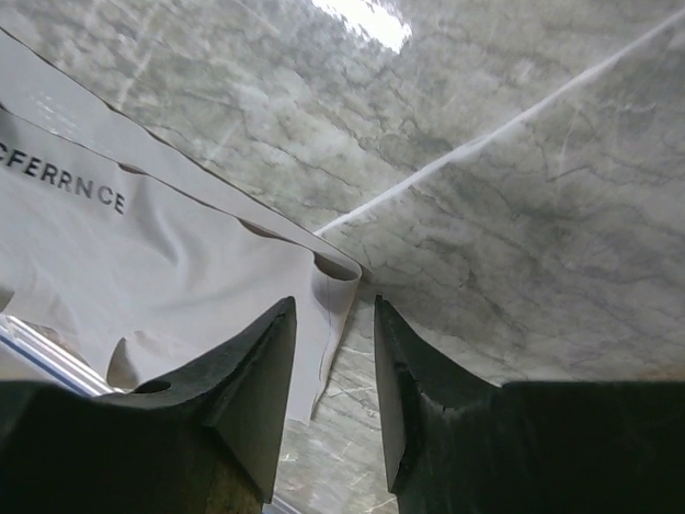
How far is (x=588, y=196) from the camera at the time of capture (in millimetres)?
100

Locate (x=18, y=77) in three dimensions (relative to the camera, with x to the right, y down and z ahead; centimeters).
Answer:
(-12.3, -6.8, 16.3)

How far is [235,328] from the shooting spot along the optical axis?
0.207 metres

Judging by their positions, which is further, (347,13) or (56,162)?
(56,162)

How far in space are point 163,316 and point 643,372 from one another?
0.214 m

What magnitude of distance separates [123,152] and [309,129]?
0.085 meters

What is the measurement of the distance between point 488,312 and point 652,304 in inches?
1.71

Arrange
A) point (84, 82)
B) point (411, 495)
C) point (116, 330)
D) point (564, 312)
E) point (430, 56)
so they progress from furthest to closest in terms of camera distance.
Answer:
point (116, 330) > point (84, 82) > point (564, 312) > point (430, 56) > point (411, 495)

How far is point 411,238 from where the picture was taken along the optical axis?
0.131m

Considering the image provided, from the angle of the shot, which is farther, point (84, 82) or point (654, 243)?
point (84, 82)

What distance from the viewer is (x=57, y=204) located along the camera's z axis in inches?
8.17

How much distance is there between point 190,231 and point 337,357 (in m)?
0.081

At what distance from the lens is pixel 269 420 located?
108 millimetres

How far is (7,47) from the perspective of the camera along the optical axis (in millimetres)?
155

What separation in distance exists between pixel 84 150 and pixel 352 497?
0.835 feet

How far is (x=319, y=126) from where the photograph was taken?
12.0 cm

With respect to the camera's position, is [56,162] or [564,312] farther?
[56,162]

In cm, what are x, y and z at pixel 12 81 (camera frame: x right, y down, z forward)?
(-12.7, -6.8, 16.6)

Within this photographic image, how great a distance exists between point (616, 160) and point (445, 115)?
0.039m

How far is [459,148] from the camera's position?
0.350 feet

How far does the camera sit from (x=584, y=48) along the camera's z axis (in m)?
0.083

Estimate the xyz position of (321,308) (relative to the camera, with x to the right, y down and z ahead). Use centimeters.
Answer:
(-0.8, 2.0, 17.1)

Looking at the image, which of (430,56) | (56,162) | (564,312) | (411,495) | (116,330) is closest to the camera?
(411,495)
